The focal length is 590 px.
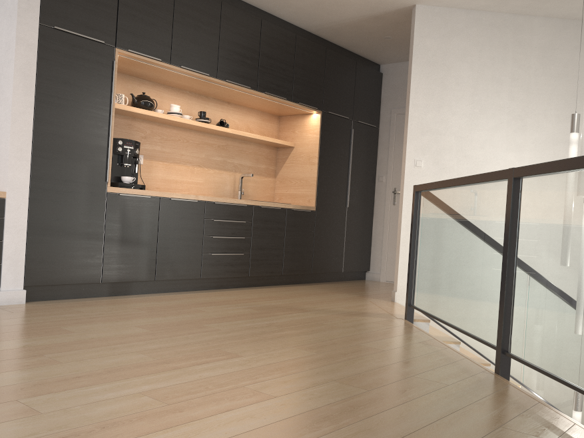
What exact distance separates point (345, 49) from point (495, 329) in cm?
464

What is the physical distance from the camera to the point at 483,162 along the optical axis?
214 inches

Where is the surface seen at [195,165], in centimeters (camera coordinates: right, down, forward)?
(-96, -53, 589)

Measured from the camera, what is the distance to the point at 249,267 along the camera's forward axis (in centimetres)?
571

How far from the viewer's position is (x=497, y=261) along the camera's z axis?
118 inches

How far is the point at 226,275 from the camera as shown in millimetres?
5460

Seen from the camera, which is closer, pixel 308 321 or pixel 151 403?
pixel 151 403

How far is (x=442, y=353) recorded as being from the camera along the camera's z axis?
10.7 ft

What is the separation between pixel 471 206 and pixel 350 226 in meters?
3.66

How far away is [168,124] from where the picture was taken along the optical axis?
5.56m

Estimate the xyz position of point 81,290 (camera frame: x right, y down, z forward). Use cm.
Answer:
(-157, 53, 438)

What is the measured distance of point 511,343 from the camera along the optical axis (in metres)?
2.79

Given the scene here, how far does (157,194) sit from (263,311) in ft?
4.43

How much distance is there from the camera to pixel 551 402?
14.8 ft

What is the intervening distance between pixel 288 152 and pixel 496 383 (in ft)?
14.5

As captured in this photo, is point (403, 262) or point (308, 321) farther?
point (403, 262)

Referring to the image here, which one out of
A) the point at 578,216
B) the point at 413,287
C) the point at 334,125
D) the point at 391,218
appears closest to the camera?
the point at 578,216

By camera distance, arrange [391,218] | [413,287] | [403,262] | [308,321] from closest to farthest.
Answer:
[308,321] → [413,287] → [403,262] → [391,218]

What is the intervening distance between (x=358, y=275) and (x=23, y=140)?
443 cm

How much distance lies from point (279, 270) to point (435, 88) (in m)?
2.32

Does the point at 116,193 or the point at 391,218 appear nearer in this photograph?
the point at 116,193

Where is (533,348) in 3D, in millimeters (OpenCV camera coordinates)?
(1057, 568, 2597)

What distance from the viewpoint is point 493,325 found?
118 inches
